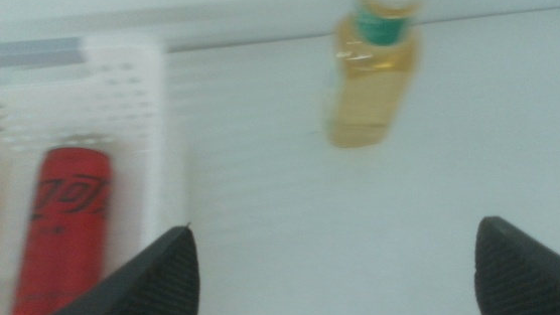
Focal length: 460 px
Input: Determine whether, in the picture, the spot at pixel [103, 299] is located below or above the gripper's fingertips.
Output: In the picture, the spot at pixel [103, 299] is below the gripper's fingertips.
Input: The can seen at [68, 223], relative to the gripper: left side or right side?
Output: Left, judging by the image.
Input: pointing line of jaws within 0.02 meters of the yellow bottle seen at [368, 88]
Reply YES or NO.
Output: NO
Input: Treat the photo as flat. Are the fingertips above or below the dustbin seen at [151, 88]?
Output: In the photo, the fingertips are below the dustbin seen at [151, 88].
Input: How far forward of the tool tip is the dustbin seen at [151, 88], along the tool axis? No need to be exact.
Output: Looks like 0.23 meters.
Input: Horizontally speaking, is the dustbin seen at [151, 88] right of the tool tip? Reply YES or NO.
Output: NO
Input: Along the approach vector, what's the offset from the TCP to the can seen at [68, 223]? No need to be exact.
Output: Approximately 0.18 meters.
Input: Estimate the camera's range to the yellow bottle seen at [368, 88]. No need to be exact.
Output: I'd estimate 0.34 meters.
